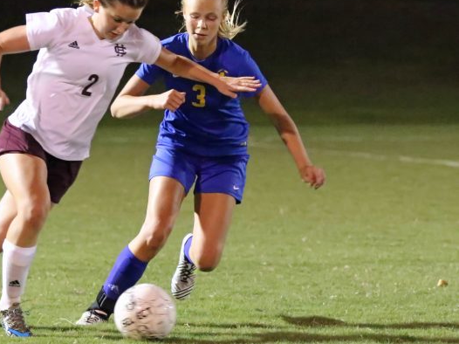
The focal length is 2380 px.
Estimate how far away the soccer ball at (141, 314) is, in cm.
1117.2
